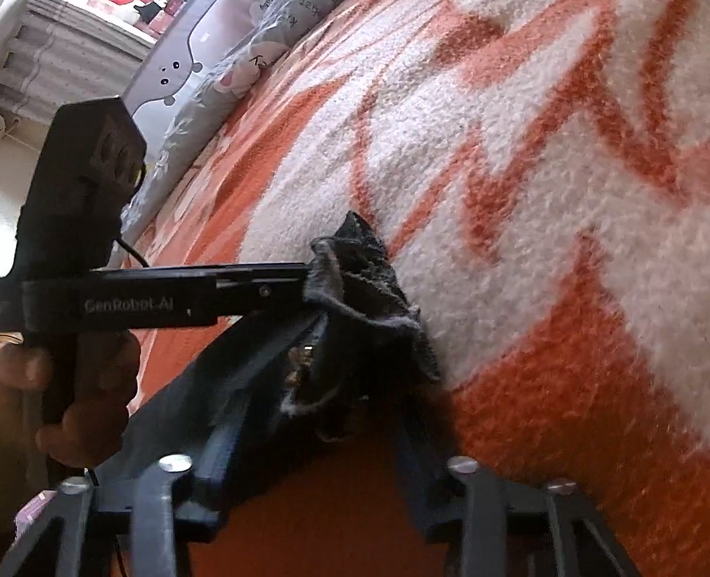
Is it the spot at pixel 217,455 or the spot at pixel 308,84 that's farther from the camera?
Answer:
The spot at pixel 308,84.
camera to the spot at pixel 597,153 distance pls
Answer:
92mm.
Of the spot at pixel 247,211 and the spot at pixel 74,68, which lies nearer to the camera?
Answer:
The spot at pixel 247,211.
Does the spot at pixel 465,346 fall at a range of less than 200mm from the camera?
Answer:
Yes.
Give me the depth of the spot at pixel 533,106.
Answer:
119mm.
I want to know how far the spot at pixel 533,106 is from the spot at pixel 217,455.
Answer:
168mm.
